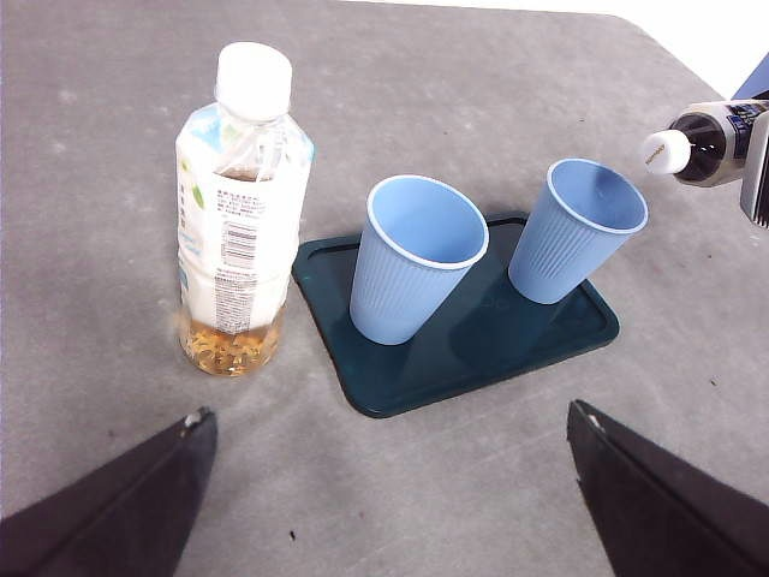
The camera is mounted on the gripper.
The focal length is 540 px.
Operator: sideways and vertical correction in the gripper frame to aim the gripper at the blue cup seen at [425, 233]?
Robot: Right 0.02 m; down 0.03 m.
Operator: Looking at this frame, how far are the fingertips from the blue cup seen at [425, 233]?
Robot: 0.29 m.
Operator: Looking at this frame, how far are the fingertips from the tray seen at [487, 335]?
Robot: 0.33 m.
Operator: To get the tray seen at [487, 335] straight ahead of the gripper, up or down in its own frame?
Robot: Down.
